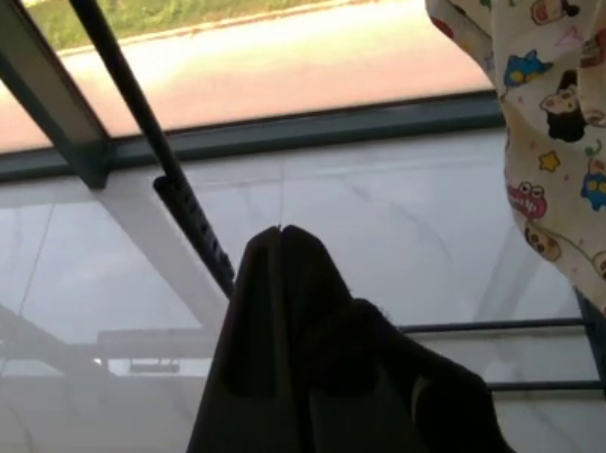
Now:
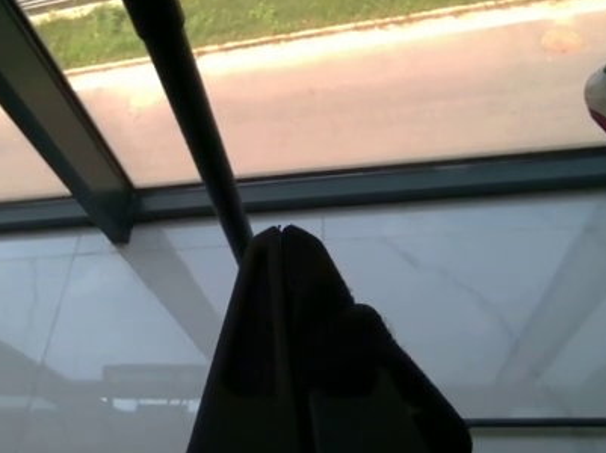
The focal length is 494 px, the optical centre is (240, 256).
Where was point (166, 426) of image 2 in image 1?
[153, 376]
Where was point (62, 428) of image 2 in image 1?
[54, 380]
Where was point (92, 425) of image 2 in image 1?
[82, 377]
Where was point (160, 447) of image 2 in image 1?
[147, 396]
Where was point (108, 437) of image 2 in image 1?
[97, 387]
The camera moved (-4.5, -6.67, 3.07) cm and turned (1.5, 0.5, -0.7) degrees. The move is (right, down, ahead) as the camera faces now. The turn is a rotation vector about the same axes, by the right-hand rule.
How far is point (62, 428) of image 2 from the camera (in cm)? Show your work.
In image 1: (54, 380)
Lens distortion: small
With the camera's turn undone = (54, 380) rotated by (-1.5, -0.5, 0.7) degrees = (46, 392)
Disparity in y = 392 − 428 = -36 px
Pixels from centre = 392 − 256 = 136 px
Depth = (focal length × move down − pixels from centre × move ahead) ÷ disparity = (494 × (-6.67) − 136 × 3.07) ÷ (-36) = (-3294.98 − 417.52) ÷ (-36) = -3712.5 ÷ (-36) = 103.1 cm
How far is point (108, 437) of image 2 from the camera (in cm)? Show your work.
In image 1: (97, 387)
Lens distortion: small
With the camera's turn undone = (97, 387) rotated by (-1.5, -0.5, 0.7) degrees = (90, 399)
Disparity in y = 399 − 437 = -38 px
Pixels from centre = 399 − 256 = 143 px
Depth = (focal length × move down − pixels from centre × move ahead) ÷ disparity = (494 × (-6.67) − 143 × 3.07) ÷ (-38) = (-3294.98 − 439.01) ÷ (-38) = -3733.99 ÷ (-38) = 98.3 cm
